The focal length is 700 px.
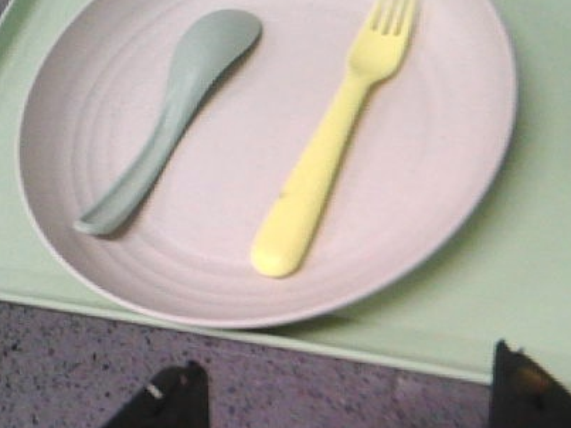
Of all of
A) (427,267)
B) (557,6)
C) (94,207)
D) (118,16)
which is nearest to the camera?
(427,267)

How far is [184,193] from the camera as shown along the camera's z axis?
327 millimetres

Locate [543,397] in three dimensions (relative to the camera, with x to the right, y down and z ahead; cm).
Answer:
(3.5, 2.5, 9.3)

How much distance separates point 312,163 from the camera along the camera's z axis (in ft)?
1.04

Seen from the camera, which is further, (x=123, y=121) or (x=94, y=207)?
(x=123, y=121)

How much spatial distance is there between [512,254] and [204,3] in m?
0.21

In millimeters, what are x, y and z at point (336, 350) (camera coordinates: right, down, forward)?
(20, 53, 267)

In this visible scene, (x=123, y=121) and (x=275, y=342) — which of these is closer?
(x=275, y=342)

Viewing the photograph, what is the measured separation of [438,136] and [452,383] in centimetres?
11.4

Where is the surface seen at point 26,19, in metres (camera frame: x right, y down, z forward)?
(-0.147, -0.111, 0.414)

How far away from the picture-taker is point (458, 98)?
0.33 m

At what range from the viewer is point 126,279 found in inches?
11.77

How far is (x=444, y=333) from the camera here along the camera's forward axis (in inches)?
10.62

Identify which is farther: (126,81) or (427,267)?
(126,81)

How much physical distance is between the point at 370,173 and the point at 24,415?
7.00 inches

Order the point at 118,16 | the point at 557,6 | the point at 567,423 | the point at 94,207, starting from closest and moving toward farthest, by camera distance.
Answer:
the point at 567,423 → the point at 94,207 → the point at 557,6 → the point at 118,16

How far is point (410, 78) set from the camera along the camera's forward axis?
0.34 meters

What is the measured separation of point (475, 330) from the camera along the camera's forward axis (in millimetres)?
268

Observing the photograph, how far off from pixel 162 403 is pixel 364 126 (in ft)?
0.81

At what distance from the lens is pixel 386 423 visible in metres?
0.26

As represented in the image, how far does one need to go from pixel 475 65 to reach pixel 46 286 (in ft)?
0.72

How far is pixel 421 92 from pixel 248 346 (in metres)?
0.14

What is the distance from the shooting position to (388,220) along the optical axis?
0.983 feet
